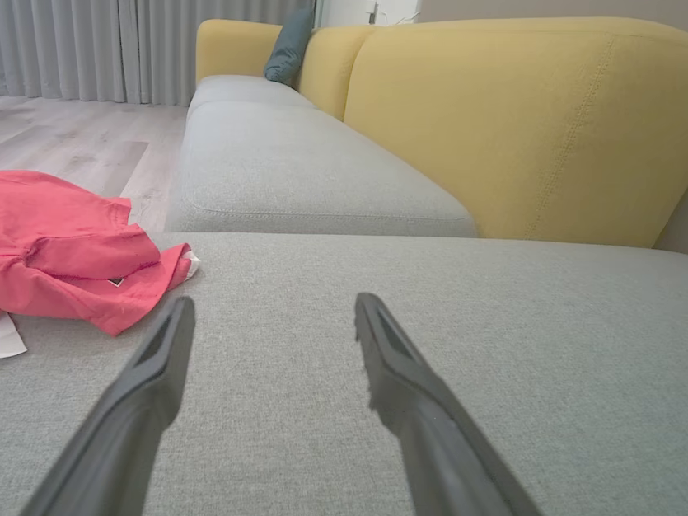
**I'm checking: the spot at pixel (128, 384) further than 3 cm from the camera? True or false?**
True.

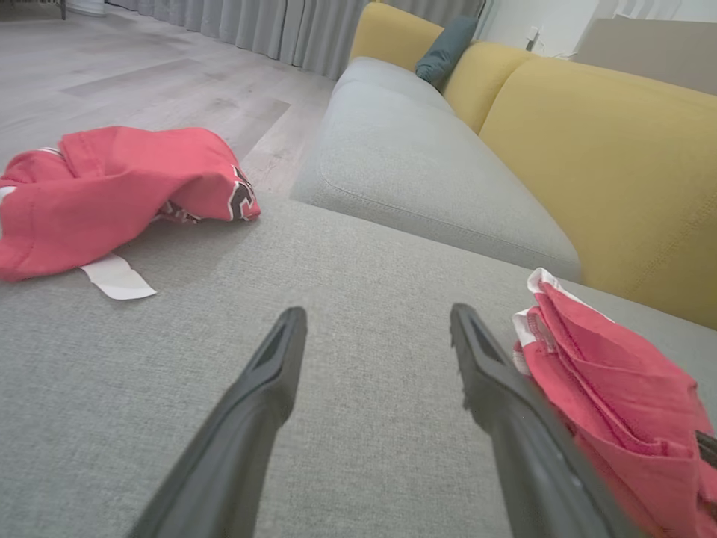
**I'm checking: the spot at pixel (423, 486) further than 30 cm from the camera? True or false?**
False.

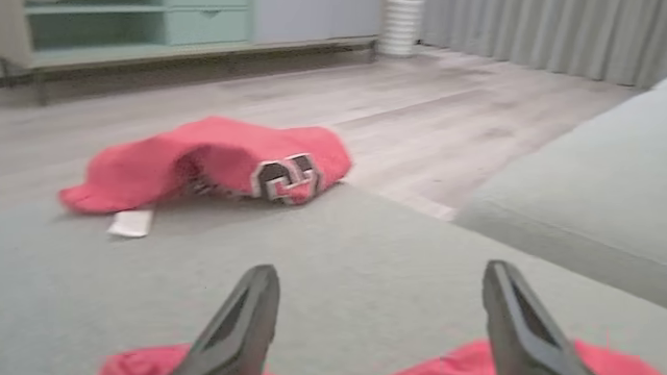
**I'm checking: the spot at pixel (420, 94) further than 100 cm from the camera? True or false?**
True.

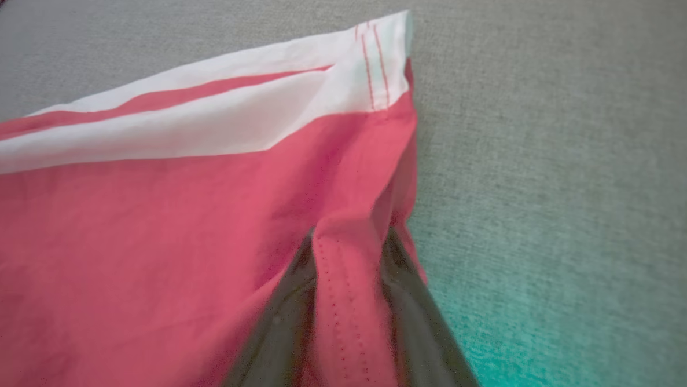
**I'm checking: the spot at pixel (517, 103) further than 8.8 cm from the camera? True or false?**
True.

